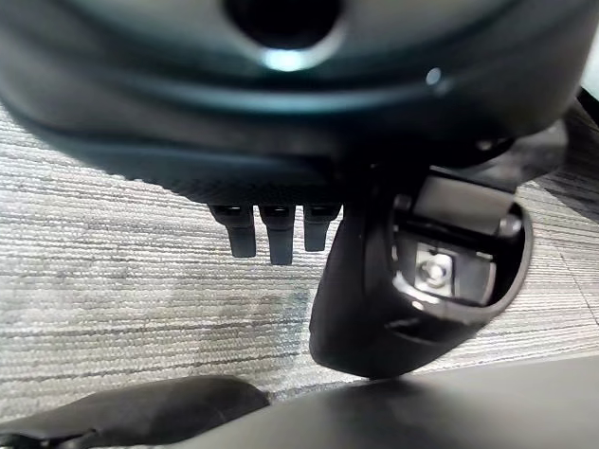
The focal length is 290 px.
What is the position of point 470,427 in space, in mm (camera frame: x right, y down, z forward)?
(59, 70, 95)

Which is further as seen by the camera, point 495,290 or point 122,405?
point 122,405

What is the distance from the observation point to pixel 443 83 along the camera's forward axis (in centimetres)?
5.0

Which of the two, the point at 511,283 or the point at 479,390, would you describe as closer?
the point at 511,283

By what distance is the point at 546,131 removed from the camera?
0.060 m

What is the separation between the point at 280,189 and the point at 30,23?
5.2cm

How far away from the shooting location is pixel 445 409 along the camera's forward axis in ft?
0.367

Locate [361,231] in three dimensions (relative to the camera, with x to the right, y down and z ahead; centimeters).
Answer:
(1.6, 0.2, 7.5)

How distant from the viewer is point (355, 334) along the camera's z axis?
3.39 inches

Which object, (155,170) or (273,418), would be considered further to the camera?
(273,418)

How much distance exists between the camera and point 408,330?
0.221 ft

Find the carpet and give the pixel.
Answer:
(110, 281)

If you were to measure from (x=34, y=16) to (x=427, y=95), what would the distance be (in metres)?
0.061

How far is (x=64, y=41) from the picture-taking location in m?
0.046

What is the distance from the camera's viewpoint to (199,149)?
63 millimetres

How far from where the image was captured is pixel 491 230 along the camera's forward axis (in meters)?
0.066

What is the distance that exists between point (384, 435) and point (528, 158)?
95mm

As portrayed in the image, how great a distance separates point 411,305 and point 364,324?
0.84 inches
